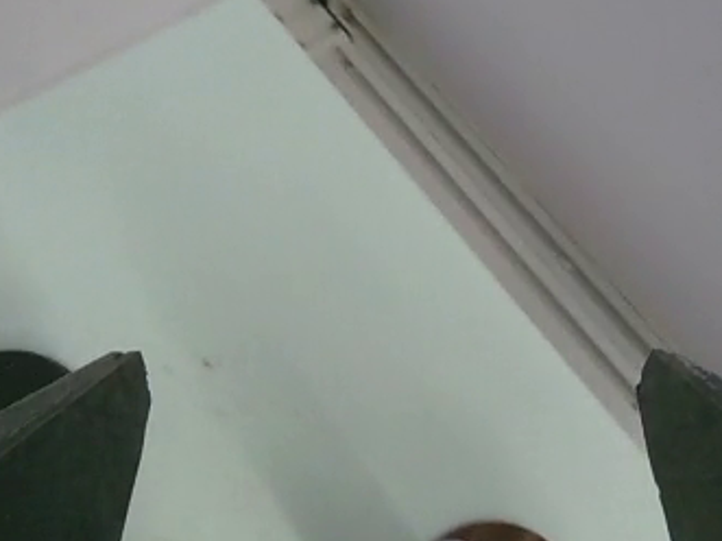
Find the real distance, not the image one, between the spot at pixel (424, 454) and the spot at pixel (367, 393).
They're about 2 inches apart.
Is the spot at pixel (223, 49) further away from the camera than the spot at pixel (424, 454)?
Yes
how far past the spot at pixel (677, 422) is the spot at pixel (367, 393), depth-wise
14 inches, approximately.
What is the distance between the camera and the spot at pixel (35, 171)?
Maybe 22 inches.
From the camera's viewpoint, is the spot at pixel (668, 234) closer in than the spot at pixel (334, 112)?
Yes
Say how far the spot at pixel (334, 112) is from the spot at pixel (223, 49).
Estimated: 4 inches.
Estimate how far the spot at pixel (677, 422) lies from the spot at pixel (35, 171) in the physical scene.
Estimated: 20 inches.
